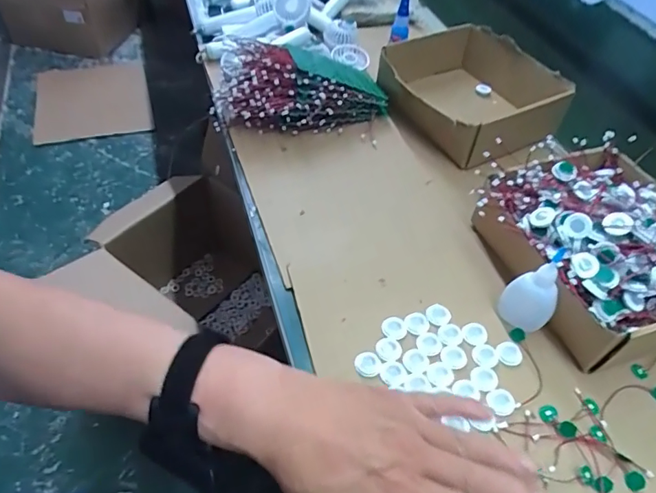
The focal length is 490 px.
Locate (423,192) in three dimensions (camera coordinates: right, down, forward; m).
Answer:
(0.120, -0.068, 0.614)

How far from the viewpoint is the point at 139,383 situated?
0.323 m

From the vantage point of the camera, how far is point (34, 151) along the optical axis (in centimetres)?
166.9

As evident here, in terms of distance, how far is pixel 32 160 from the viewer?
5.440 ft

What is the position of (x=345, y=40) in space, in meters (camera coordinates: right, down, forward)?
(0.029, -0.335, 0.792)

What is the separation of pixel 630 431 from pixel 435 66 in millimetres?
565

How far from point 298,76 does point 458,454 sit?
467mm

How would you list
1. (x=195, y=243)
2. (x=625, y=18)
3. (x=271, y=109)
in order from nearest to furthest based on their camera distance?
1. (x=271, y=109)
2. (x=625, y=18)
3. (x=195, y=243)

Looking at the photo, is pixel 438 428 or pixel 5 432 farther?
pixel 5 432

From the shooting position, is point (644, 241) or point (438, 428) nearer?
point (438, 428)

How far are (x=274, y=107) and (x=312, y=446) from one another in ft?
1.411

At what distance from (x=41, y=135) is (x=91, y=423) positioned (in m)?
1.486

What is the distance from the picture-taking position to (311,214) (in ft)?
1.842

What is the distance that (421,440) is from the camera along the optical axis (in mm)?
328

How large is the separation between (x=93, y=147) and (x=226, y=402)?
5.306 feet

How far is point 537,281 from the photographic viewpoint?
42.9 cm

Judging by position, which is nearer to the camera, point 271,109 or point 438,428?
point 438,428

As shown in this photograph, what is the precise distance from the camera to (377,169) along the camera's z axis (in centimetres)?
62.6

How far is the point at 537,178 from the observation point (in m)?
0.512

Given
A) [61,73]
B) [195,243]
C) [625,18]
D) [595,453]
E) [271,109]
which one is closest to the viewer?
[595,453]

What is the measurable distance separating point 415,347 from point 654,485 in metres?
0.212

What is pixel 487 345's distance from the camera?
455 mm

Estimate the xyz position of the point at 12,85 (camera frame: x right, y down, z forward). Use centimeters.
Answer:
(-121.6, -62.2, 187.4)
